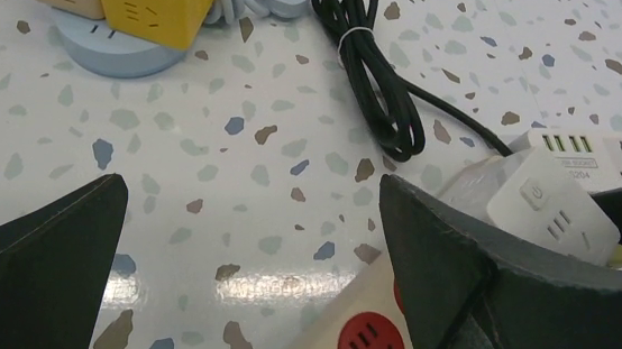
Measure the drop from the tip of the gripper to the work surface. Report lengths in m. 0.130
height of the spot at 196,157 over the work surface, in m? 0.000
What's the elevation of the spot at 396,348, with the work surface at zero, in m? 0.031
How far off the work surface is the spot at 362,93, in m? 0.032
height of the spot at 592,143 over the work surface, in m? 0.030
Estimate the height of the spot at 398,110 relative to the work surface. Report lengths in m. 0.043
